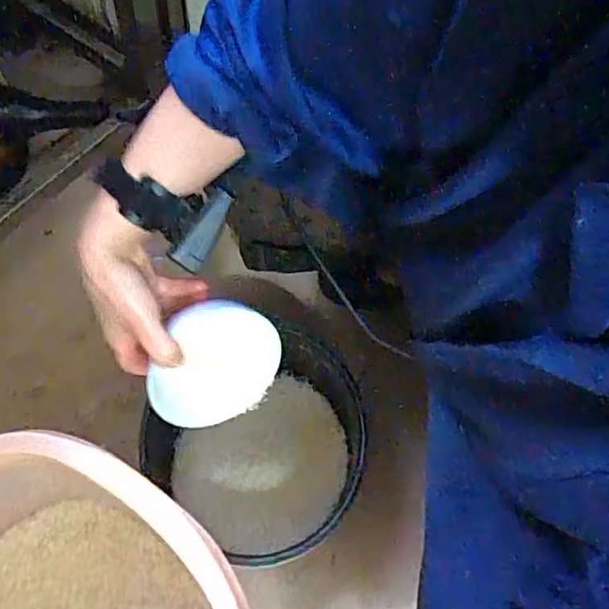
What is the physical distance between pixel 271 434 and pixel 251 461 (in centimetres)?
3.7

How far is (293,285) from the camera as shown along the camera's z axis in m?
0.824

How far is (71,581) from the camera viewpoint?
23.45 inches

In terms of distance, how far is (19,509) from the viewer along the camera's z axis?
589mm

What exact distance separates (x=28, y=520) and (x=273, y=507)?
0.239 meters

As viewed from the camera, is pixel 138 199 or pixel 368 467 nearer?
pixel 138 199

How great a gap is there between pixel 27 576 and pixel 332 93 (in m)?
0.525

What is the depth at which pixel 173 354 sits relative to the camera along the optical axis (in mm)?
434

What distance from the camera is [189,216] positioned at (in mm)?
442

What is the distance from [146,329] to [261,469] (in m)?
0.301

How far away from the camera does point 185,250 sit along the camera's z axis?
46.0 centimetres

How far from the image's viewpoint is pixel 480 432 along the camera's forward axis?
396mm

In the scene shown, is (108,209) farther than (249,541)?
No

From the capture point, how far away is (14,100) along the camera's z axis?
71.8 centimetres

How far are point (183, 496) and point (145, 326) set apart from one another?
0.907ft

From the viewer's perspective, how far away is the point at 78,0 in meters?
0.782

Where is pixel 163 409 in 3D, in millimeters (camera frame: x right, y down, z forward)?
(-114, 79, 486)

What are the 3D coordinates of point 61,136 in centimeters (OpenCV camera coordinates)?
(-32.8, -22.7, 74.1)

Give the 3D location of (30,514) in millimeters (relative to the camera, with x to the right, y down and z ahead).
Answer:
(-263, 192, 592)

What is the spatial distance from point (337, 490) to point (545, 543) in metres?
0.338

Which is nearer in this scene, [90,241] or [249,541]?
[90,241]
